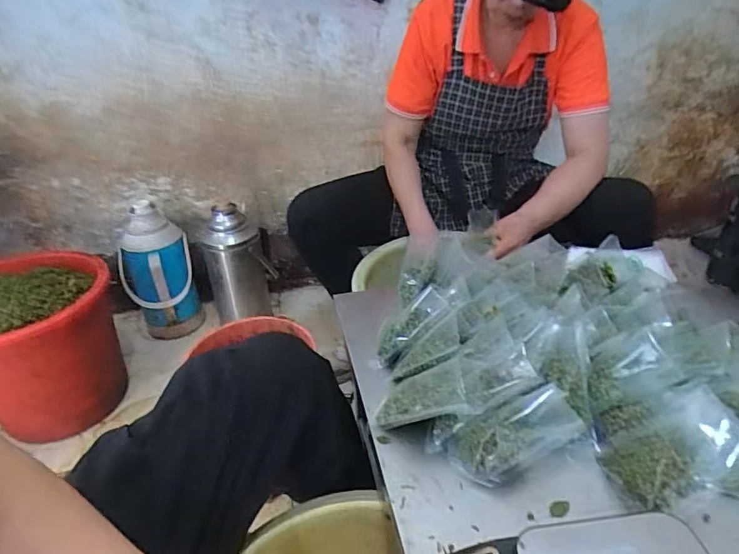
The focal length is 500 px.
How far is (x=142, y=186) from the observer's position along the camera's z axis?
127.1 centimetres

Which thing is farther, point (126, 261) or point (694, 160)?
point (694, 160)

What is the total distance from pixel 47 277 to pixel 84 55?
497 millimetres

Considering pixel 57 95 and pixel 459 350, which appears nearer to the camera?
pixel 459 350

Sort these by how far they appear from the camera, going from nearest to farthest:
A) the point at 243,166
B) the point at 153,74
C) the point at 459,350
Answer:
the point at 459,350, the point at 153,74, the point at 243,166

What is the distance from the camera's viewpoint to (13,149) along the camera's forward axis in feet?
3.691

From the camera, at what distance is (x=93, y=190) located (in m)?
1.254

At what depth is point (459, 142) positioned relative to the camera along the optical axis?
3.707 ft

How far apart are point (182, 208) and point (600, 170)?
1016mm

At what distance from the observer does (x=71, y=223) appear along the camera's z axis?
4.226ft

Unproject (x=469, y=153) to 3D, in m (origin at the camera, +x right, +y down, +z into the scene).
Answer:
(0.230, -0.284, 1.149)

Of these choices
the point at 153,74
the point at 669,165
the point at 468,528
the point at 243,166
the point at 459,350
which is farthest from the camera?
the point at 669,165

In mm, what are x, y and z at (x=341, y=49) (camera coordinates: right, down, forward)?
(-63, -520, 1145)

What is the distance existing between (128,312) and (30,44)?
0.669m

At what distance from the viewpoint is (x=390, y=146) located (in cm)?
131.0

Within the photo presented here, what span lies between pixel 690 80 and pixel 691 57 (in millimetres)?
92

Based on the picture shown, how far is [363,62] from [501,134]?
36.3 cm

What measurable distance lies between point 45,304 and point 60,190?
402 mm

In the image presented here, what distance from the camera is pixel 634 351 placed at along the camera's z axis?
530 millimetres

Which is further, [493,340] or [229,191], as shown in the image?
[229,191]

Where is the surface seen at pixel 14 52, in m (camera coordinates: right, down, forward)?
(-0.779, -0.494, 1.099)

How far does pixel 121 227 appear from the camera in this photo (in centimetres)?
129.2

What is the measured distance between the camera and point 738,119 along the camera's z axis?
172.0 cm
